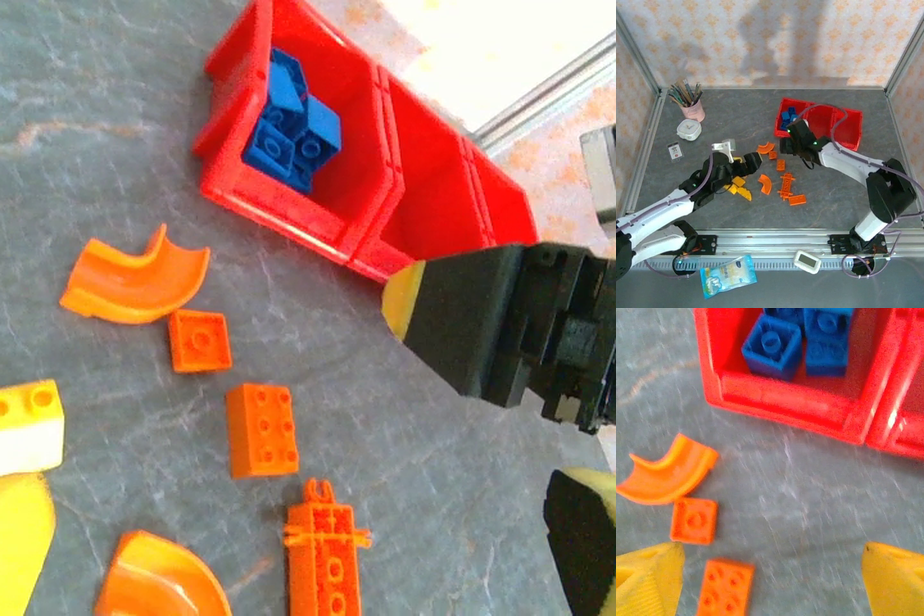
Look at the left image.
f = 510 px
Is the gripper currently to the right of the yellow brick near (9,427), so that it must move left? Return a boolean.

true

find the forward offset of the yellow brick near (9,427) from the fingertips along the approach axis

I'd say 7.5 cm.

